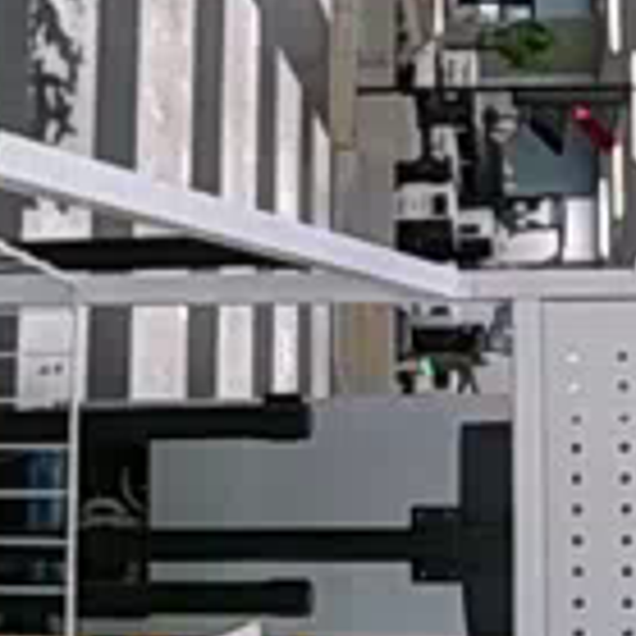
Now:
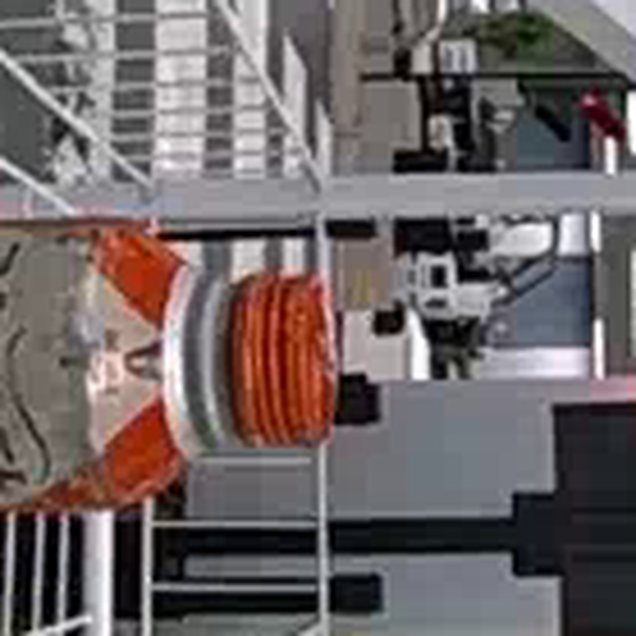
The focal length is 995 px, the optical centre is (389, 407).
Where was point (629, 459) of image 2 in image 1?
hidden
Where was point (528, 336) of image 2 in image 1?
hidden
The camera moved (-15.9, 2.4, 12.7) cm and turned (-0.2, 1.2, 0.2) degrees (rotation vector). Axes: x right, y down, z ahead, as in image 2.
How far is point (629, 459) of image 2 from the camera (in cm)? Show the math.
In image 1: hidden, so can't triangulate
Depth ~ 135.2 cm
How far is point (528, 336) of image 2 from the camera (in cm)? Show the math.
In image 1: hidden, so can't triangulate
Depth ~ 837.4 cm
